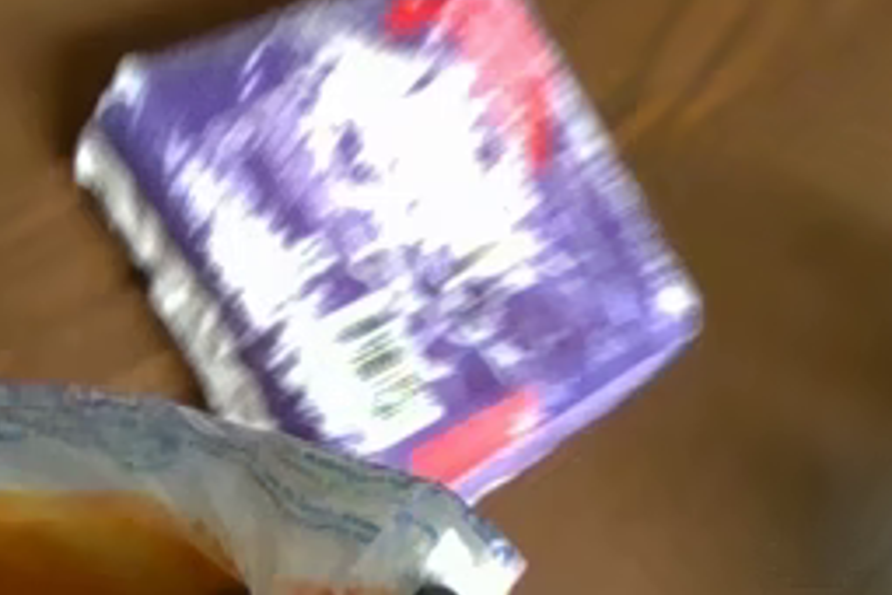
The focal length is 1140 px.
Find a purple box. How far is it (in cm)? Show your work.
Pixel: (351, 169)
Edges: (265, 18), (517, 466)
Apparent size = sqrt((517 - 265)^2 + (466 - 18)^2) = 514 px
Physical size: about 12.6 cm
Depth = focal length * physical size / apparent size = 1140 * 12.6 / 514 = 27.9 cm
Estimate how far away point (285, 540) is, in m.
0.094
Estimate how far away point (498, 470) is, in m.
0.279
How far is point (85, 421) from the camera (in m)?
0.110
